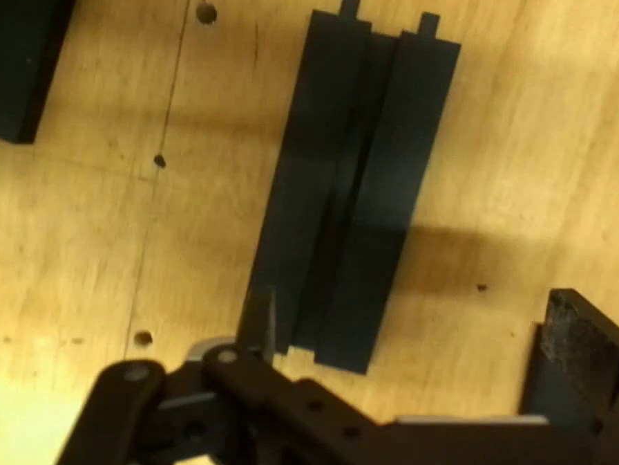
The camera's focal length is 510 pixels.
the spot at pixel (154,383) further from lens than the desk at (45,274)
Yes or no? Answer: No.
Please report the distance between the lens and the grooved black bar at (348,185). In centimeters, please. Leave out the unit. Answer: 22.8
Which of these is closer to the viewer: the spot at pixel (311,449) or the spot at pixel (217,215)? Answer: spot at pixel (311,449)
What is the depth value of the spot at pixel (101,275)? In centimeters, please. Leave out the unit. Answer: 24.9
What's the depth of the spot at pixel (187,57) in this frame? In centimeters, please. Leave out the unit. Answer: 22.8
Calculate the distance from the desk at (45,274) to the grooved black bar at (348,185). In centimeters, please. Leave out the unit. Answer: 15.5
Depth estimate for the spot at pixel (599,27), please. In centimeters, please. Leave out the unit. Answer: 21.3
